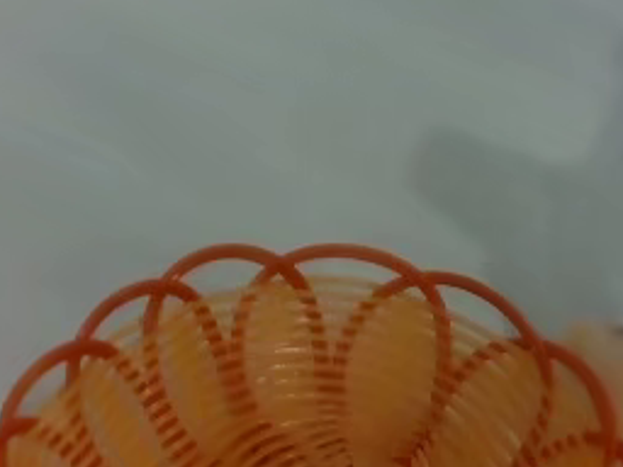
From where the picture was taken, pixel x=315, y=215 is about 19 inches away.
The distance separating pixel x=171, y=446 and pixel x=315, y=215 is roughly 5 inches.
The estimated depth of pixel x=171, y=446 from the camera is 14 inches.
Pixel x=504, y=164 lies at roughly 21 inches from the camera.
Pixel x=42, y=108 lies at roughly 19 inches from the camera.
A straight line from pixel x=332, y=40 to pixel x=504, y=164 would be 3 inches long.
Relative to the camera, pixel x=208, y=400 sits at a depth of 14 inches.
